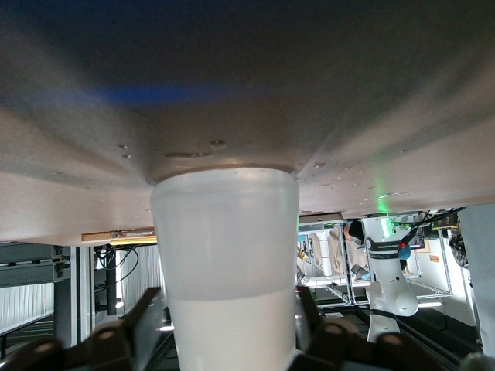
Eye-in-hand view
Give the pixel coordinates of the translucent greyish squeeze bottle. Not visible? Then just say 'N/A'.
(x=224, y=270)
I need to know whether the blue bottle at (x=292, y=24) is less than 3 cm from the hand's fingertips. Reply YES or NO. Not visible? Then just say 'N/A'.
N/A
